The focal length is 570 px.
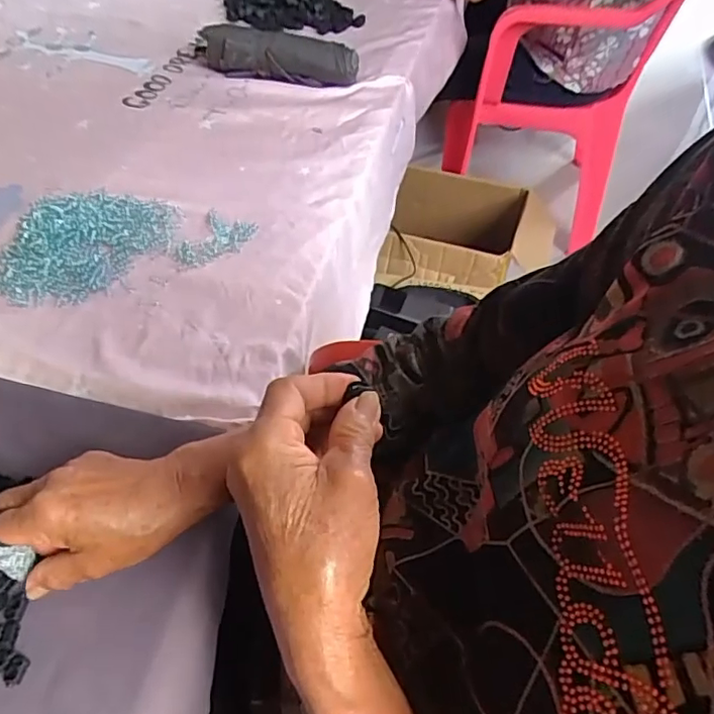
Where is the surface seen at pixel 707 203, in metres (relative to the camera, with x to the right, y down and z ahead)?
(0.136, -0.060, 0.232)

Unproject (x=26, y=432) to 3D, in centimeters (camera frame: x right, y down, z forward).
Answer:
(-25.1, 5.8, 42.2)

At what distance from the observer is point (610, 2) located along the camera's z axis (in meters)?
0.940

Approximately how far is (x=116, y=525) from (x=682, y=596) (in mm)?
278

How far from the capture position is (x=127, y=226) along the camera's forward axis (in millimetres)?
575

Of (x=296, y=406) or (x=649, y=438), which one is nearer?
(x=649, y=438)

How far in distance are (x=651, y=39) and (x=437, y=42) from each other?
0.401 m

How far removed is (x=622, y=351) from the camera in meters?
0.232

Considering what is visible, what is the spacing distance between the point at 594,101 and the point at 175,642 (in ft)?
3.698

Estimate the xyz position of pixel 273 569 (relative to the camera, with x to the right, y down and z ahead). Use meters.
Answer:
(-0.033, 0.084, 0.223)

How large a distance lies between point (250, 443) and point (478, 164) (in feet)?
5.012

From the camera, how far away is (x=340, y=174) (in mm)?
646

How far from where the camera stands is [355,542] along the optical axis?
0.227 m

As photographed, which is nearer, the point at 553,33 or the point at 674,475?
the point at 674,475

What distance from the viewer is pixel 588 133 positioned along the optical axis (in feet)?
3.785

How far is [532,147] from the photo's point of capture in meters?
1.616

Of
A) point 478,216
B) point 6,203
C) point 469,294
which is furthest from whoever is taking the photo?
point 478,216

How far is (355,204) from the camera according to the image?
0.622m

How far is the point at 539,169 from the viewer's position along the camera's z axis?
166.1 centimetres

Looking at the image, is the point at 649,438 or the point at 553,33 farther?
the point at 553,33

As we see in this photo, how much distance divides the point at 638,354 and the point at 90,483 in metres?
0.293

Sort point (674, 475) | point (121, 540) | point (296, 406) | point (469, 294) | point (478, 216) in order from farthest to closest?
point (478, 216) → point (469, 294) → point (121, 540) → point (296, 406) → point (674, 475)

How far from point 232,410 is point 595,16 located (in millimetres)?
907
